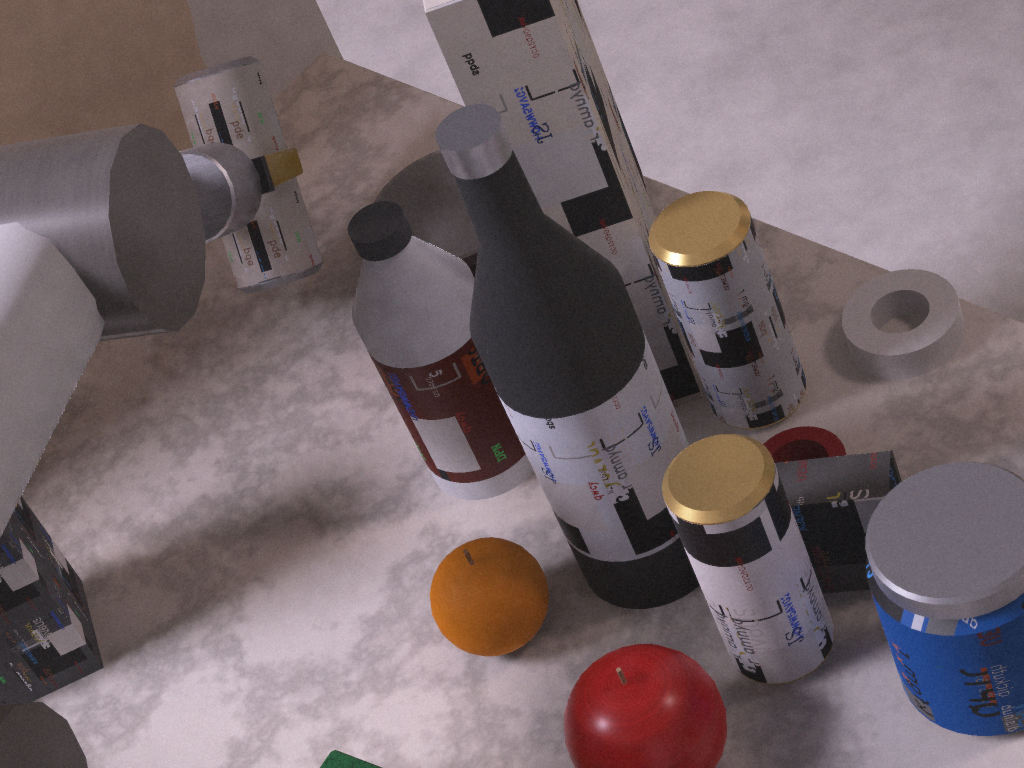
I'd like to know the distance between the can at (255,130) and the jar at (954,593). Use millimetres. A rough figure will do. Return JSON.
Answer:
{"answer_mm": 556}
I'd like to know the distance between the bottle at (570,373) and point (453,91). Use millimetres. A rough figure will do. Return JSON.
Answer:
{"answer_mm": 1514}
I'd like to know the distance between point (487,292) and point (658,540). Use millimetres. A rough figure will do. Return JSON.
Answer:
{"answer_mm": 175}
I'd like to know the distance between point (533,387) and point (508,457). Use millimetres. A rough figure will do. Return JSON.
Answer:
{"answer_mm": 191}
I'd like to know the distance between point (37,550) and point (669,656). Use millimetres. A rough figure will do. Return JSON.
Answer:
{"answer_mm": 372}
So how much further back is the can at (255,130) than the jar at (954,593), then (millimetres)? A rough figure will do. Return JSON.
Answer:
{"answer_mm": 367}
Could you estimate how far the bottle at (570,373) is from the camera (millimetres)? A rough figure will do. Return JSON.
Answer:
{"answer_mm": 1111}
